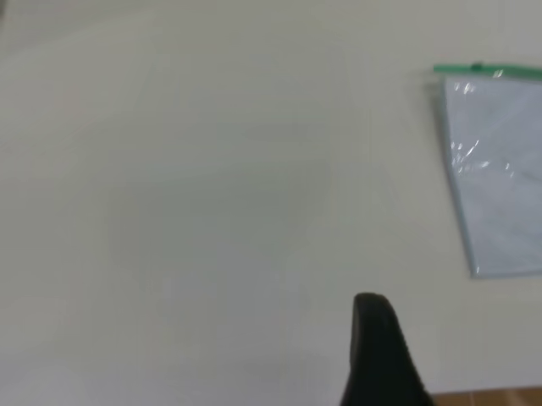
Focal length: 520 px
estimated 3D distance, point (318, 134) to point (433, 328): 0.23 m.
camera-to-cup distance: Not found.
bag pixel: (499, 187)
